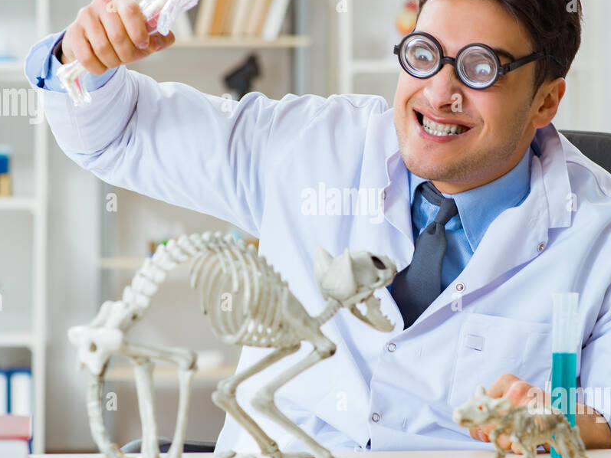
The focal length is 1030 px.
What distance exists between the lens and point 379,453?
1196 millimetres

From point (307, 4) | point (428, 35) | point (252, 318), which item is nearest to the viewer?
point (252, 318)

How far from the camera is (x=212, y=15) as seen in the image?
364 cm

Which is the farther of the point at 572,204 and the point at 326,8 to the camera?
the point at 326,8

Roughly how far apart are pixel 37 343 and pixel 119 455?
2.71 metres

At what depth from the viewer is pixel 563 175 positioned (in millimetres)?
1629

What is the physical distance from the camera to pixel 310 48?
12.7 feet

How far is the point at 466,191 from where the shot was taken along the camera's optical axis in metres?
1.65

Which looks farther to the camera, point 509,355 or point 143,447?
point 509,355

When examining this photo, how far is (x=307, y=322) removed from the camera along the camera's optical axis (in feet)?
3.29

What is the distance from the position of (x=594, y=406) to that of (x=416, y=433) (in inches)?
9.8

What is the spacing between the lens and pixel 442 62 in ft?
4.76

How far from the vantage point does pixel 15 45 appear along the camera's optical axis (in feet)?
12.7

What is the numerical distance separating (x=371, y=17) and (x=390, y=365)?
267 cm

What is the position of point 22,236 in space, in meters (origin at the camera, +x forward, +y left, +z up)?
(3.89, 1.05, -0.03)

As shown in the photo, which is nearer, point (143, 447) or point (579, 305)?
point (143, 447)

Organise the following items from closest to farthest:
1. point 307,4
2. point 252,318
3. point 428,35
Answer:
point 252,318, point 428,35, point 307,4

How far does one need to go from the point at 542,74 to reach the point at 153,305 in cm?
242

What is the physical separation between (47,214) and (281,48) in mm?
1075

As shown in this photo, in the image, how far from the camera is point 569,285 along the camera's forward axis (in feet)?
4.98

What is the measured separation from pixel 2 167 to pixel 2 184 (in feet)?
0.20

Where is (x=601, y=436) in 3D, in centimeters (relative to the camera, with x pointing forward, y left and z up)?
(123, -36, -25)

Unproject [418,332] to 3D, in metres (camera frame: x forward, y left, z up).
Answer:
(1.48, -0.16, -0.15)
